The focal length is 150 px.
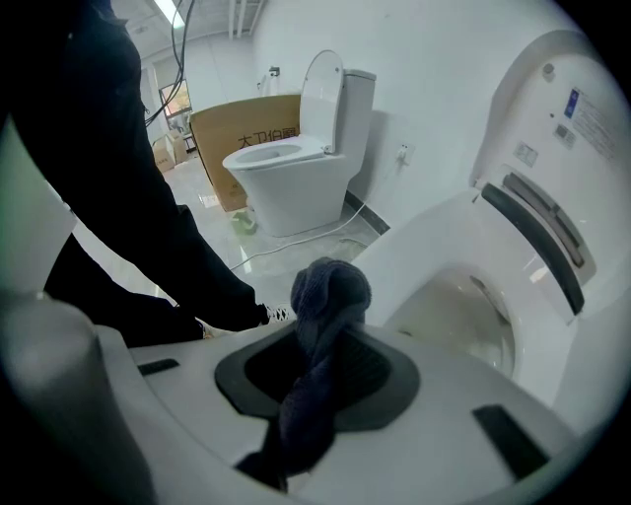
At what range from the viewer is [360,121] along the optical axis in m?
0.473

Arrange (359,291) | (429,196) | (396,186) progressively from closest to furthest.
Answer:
(359,291) < (429,196) < (396,186)

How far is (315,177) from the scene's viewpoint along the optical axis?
1.958 ft

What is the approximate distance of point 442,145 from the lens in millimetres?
368

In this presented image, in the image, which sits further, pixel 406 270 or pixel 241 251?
pixel 241 251

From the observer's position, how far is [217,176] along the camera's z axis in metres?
0.759

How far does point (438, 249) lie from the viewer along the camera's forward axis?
170 millimetres

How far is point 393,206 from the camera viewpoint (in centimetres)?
68.3

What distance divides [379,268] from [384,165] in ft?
2.261

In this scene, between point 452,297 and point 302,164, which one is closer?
point 452,297

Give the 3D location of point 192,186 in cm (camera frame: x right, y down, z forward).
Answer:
(-136.2, -67.0, 124.4)

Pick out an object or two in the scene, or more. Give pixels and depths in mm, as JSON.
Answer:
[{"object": "dark blue cloth", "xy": [326, 291], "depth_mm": 91}, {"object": "white toilet seat", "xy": [423, 251], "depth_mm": 167}]

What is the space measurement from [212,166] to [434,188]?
113.2cm

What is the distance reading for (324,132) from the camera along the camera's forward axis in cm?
52.6

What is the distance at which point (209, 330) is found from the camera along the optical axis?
434mm

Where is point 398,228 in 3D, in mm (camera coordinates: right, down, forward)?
(102, -27, 179)

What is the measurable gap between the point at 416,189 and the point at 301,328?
0.682 meters

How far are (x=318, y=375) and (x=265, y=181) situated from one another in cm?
60.5
